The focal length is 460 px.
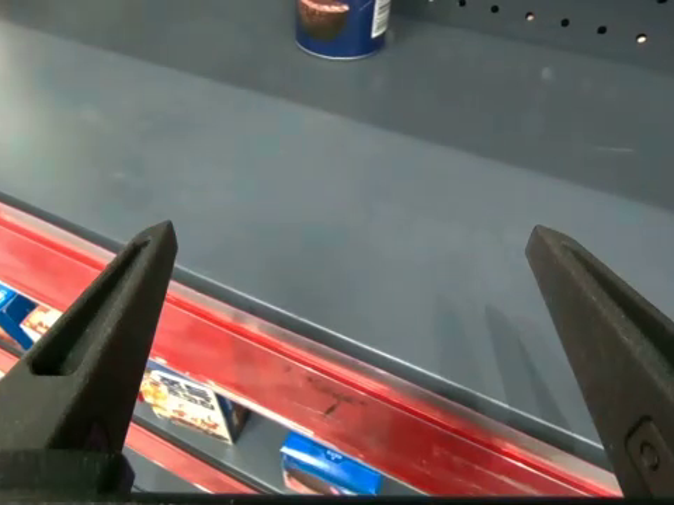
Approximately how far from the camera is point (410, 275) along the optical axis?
21.5 cm

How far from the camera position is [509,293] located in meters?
0.210

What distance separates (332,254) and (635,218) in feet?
0.537

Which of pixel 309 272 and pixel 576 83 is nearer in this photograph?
pixel 309 272

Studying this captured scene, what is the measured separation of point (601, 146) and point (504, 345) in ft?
0.549

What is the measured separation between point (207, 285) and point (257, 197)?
5.9 cm

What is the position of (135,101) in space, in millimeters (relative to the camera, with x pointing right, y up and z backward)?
(-132, 99, -296)

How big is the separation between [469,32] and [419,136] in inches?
6.07

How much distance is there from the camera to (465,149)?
0.911 feet

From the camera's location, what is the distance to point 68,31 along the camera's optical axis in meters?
0.354

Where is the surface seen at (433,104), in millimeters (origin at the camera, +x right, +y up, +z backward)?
(64, 99, -307)

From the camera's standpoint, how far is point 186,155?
263 mm

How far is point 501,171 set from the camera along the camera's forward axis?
10.45 inches

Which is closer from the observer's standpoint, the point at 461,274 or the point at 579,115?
the point at 461,274

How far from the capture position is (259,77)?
319 millimetres

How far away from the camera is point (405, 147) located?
27.5 centimetres

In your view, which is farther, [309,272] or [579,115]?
[579,115]

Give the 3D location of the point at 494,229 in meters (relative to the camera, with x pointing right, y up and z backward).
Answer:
(0.080, 0.012, -0.236)

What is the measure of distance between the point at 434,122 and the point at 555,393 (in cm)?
17.9

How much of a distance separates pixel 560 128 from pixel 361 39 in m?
0.157

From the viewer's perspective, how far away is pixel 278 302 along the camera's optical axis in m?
0.203
